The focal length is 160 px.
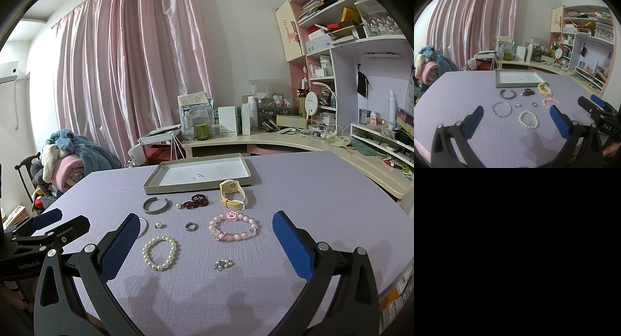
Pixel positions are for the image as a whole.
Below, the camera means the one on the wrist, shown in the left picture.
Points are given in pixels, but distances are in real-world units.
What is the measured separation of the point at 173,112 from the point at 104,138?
72.0 centimetres

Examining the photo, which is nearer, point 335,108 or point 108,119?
point 335,108

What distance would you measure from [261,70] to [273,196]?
1.177 meters

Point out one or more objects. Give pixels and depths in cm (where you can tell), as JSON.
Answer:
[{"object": "ring", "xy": [192, 227]}, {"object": "dark red bead bracelet", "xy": [196, 200]}, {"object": "silver cuff", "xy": [155, 205], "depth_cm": 38.6}, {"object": "cluttered cream desk", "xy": [272, 139], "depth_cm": 83.7}, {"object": "yellow watch", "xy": [232, 195], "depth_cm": 38.6}, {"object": "pink bead bracelet", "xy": [233, 227]}]

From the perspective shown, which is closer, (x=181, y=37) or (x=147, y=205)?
(x=147, y=205)

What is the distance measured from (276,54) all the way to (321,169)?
3.826 ft

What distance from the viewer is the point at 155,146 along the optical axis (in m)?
1.125

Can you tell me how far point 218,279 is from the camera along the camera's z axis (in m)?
0.188

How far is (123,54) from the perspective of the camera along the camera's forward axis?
910mm

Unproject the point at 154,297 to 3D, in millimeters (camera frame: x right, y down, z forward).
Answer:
(-75, 185, 163)

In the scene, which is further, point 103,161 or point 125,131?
point 125,131

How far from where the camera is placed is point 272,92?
1.108m

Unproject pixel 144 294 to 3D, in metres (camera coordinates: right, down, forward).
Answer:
(-0.092, 0.186, 0.166)

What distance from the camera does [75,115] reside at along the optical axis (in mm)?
1103

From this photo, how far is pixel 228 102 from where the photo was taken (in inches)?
47.88

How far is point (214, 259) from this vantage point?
8.79 inches

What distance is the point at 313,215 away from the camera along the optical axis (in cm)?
26.5

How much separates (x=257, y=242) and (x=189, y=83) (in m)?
1.228
